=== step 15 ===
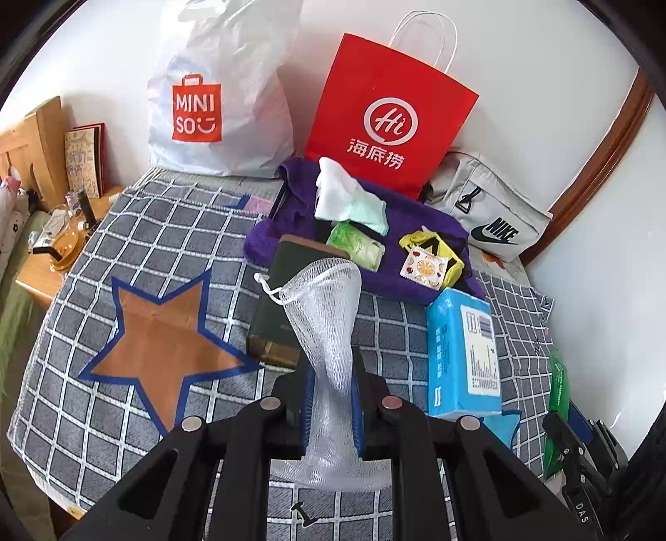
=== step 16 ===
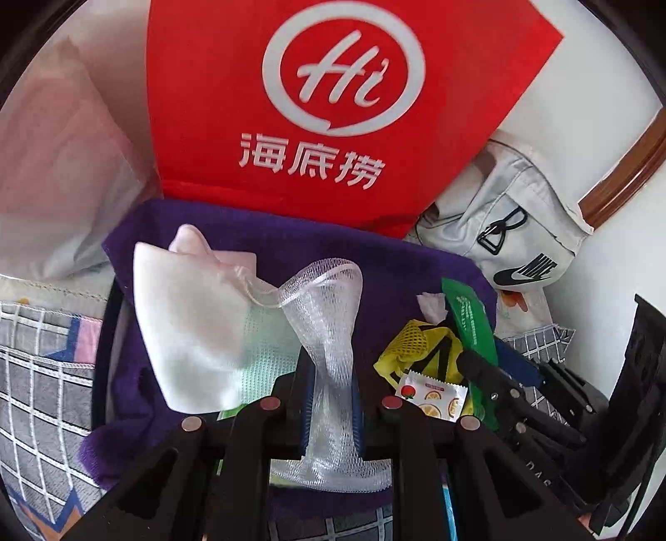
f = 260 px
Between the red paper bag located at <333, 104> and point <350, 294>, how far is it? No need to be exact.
My estimate is 10 cm.
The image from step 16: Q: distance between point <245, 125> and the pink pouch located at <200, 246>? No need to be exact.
Just about 8 cm.
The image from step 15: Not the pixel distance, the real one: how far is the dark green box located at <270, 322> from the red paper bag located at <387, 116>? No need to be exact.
Roughly 34 cm in a straight line.
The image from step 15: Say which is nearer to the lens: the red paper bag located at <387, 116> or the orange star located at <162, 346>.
Should be the orange star.
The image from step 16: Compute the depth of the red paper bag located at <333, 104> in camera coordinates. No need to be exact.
Somewhere near 11 cm.
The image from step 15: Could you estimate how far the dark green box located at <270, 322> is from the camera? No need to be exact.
It's roughly 21 cm from the lens.
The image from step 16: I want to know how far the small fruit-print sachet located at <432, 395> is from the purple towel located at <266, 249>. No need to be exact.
About 18 cm, straight-line.
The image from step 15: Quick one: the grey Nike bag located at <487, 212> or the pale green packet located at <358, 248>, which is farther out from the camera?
That would be the grey Nike bag.
